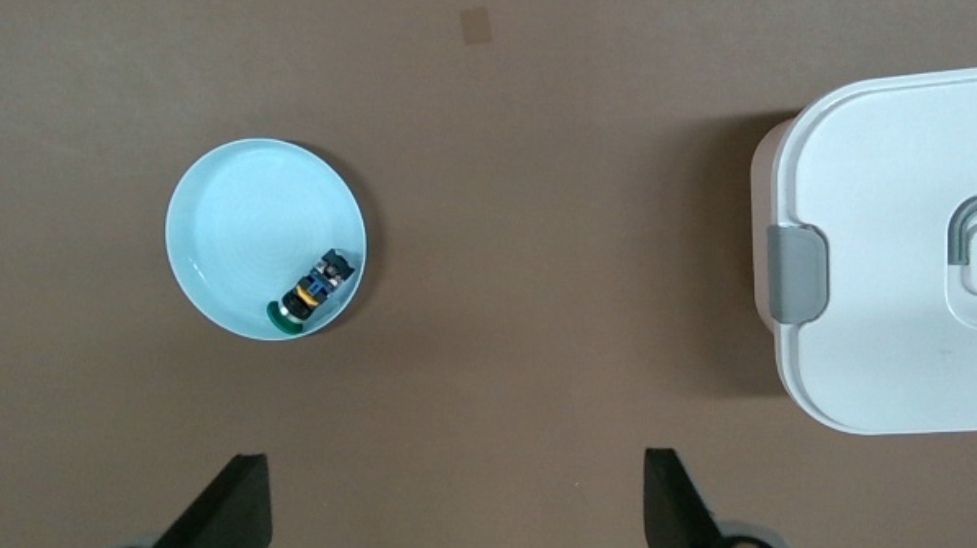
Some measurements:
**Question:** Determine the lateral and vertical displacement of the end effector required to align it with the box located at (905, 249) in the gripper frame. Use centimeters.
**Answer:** right 26.7 centimeters and up 2.5 centimeters

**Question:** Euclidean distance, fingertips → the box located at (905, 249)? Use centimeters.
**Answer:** 35.9 centimeters

